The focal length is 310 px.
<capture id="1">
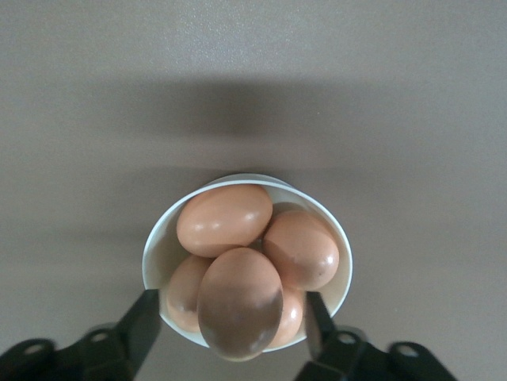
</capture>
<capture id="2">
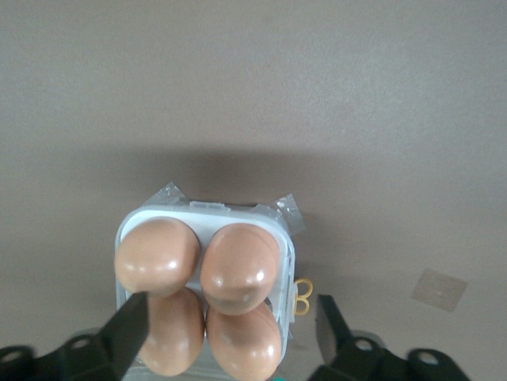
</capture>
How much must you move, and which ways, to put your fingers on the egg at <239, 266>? 0.3cm to the right, 2.5cm up, 1.0cm back.
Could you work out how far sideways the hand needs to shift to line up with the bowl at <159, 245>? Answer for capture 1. 4.4cm to the left.
